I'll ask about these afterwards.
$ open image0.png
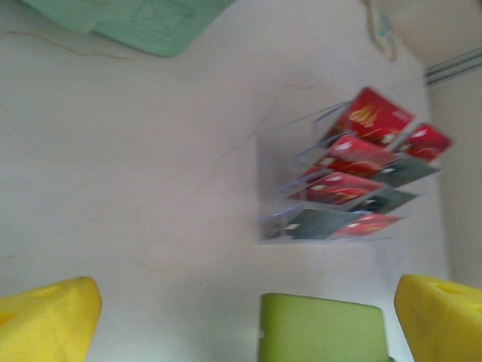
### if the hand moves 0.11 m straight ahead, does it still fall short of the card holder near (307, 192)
Yes

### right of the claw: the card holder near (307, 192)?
Yes

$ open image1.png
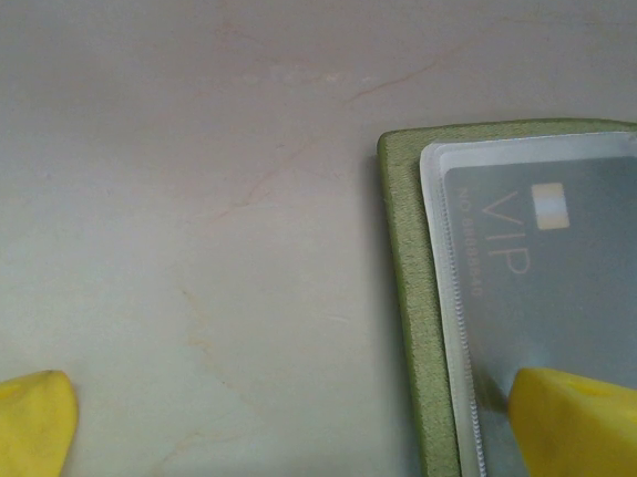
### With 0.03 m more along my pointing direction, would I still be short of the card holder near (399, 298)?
No

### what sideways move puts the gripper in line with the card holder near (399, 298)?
Right by 0.025 m

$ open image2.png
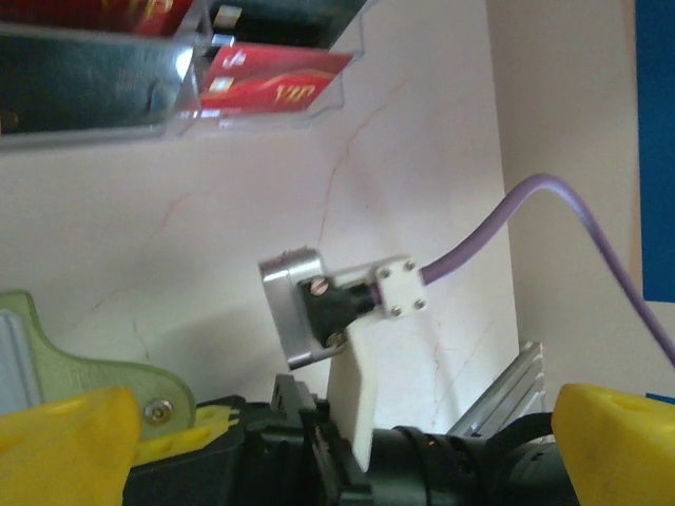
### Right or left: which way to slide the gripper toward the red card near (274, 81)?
Left

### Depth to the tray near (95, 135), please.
Roughly 0.181 m

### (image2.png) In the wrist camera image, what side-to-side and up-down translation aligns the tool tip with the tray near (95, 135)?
Left by 0.109 m / up by 0.040 m

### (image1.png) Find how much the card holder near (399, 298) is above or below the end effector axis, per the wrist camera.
Up by 0.014 m

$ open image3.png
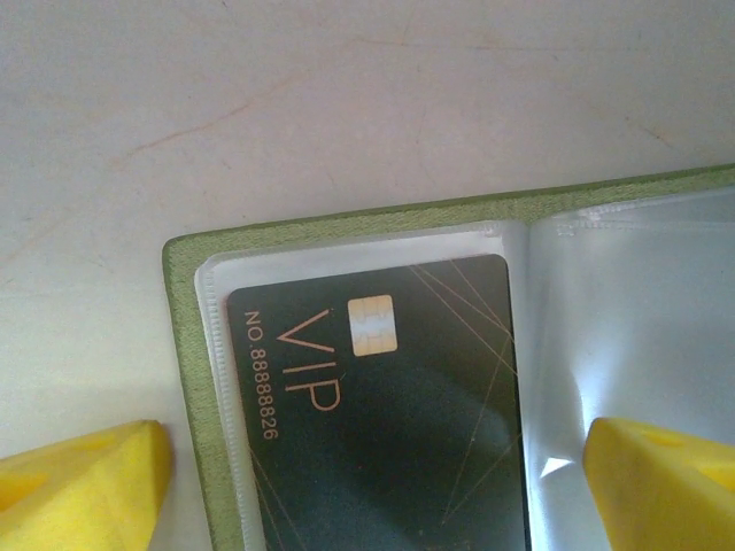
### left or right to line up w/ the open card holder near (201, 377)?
Left

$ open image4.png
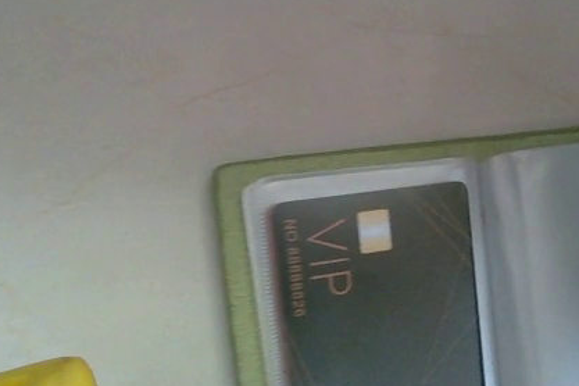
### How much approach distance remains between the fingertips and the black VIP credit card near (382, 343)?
Roughly 0.045 m

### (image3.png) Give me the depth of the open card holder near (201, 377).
Roughly 0.094 m

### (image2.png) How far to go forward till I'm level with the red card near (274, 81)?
Roughly 0.164 m

